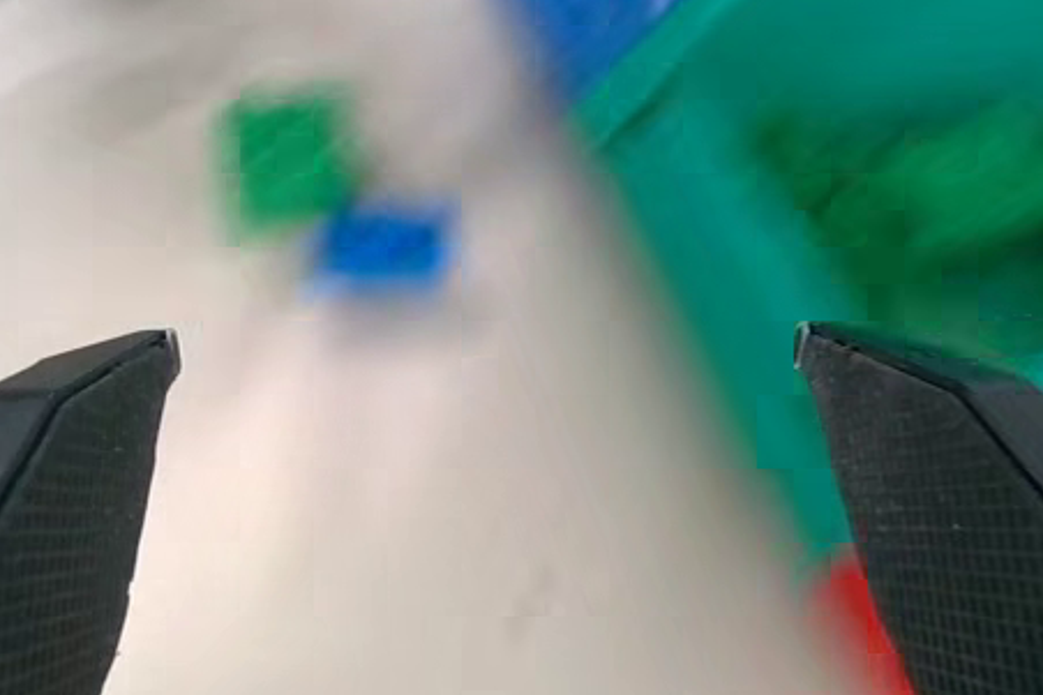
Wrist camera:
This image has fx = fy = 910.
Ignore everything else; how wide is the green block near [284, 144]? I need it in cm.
~3.2 cm.
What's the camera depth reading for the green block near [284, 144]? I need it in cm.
~22.7 cm.
